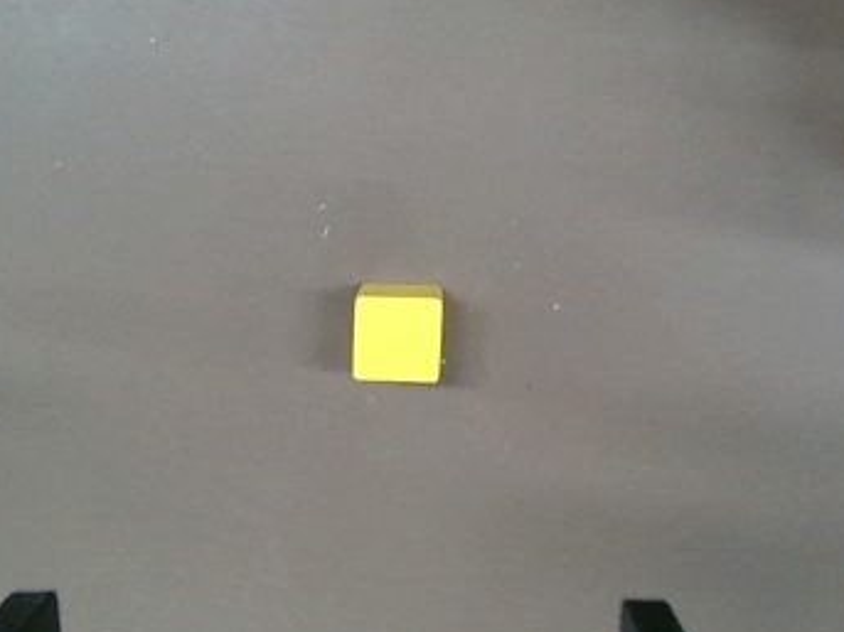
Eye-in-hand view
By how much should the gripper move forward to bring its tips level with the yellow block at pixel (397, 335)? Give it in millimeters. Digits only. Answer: 375
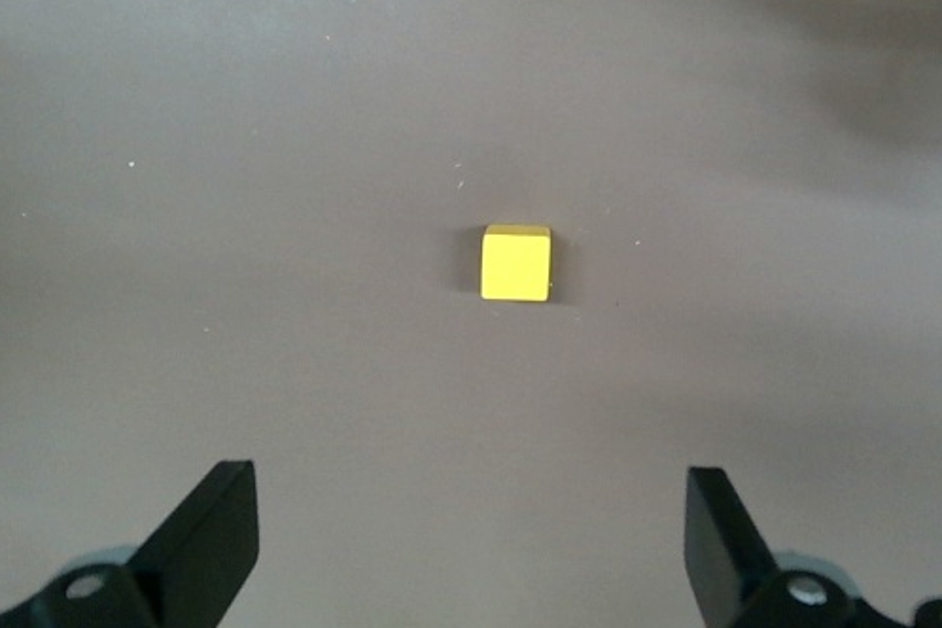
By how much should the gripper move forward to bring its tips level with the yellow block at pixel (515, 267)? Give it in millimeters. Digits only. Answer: 374
